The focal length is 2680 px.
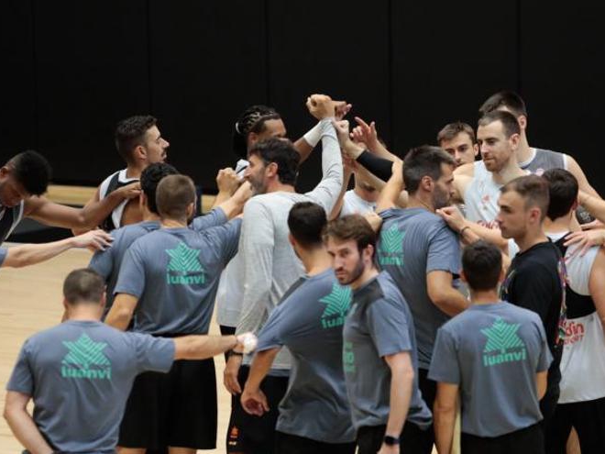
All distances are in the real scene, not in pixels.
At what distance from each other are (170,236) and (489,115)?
2.14 m

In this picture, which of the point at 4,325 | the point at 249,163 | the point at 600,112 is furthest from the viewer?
the point at 600,112

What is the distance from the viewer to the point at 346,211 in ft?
49.8

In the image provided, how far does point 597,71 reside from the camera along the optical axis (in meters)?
26.4

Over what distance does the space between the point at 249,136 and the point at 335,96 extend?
15640mm

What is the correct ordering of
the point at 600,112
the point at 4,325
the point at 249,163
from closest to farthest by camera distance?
the point at 249,163 < the point at 4,325 < the point at 600,112

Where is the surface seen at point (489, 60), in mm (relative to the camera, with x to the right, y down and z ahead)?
(1918, -1716, 27512)

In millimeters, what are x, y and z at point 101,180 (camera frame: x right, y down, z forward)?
(-2416, -561, 32192)

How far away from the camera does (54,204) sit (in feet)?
46.3

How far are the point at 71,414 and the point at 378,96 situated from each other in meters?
19.6

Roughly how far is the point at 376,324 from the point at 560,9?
17.1m

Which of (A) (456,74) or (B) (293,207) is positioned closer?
(B) (293,207)

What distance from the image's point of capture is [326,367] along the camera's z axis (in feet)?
34.7

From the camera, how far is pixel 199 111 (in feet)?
102

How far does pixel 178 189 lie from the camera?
38.2 feet

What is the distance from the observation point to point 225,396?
17.3 meters

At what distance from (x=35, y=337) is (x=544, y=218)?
7.96 feet

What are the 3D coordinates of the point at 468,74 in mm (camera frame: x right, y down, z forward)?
(1730, -1582, 27825)

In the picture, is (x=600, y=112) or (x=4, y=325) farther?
(x=600, y=112)

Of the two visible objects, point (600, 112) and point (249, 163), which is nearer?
point (249, 163)

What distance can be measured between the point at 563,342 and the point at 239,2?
19.3 metres

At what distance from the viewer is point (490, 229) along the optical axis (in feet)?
39.6

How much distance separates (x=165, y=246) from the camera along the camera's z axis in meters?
11.5
